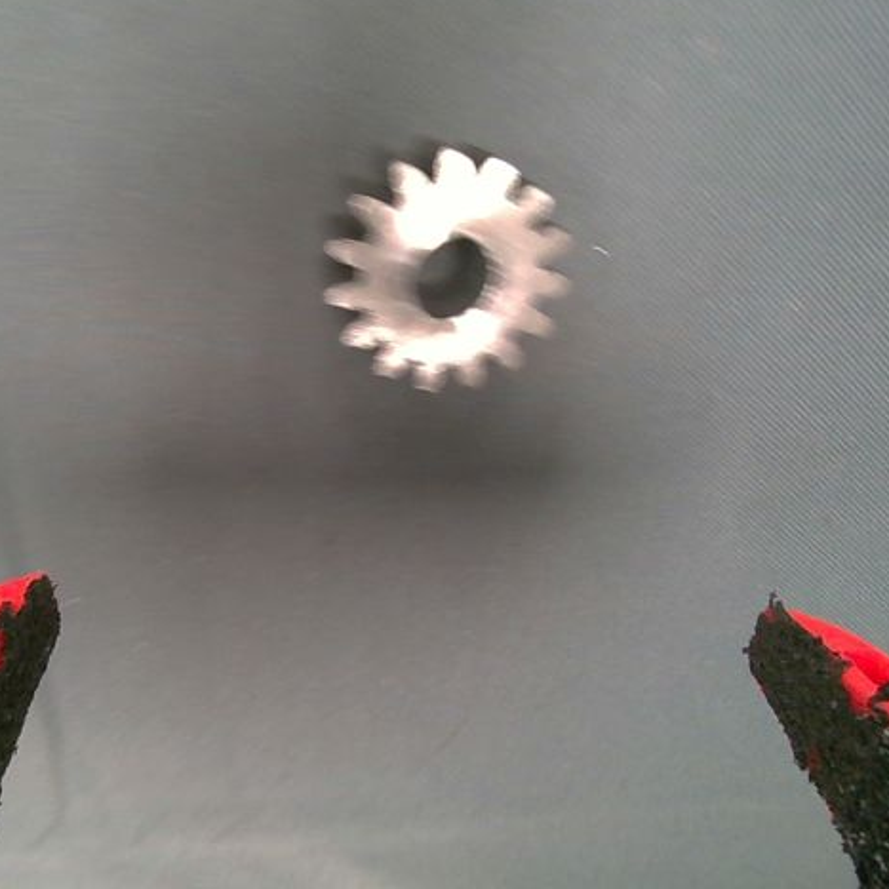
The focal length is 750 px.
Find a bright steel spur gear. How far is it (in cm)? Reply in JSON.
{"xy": [469, 202], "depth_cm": 12.3}
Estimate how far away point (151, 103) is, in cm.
13.3
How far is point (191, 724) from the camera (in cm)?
21.0
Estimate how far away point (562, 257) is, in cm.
15.4
